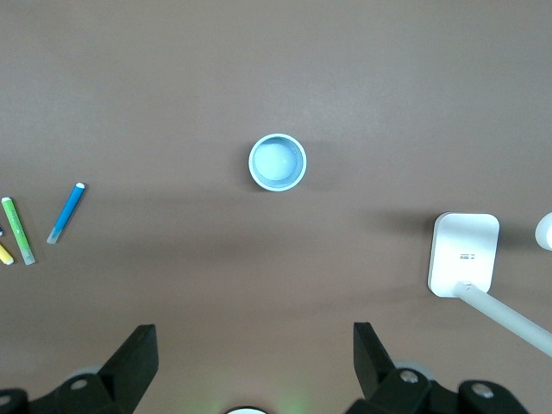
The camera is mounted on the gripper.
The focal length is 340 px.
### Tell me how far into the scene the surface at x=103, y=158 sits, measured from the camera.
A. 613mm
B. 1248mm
A

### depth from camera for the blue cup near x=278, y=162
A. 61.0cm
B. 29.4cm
A

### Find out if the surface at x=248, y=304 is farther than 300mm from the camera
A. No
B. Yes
B

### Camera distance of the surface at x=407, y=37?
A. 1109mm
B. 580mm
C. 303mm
B

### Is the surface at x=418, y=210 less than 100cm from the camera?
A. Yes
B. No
A

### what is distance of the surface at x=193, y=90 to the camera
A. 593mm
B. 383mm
A

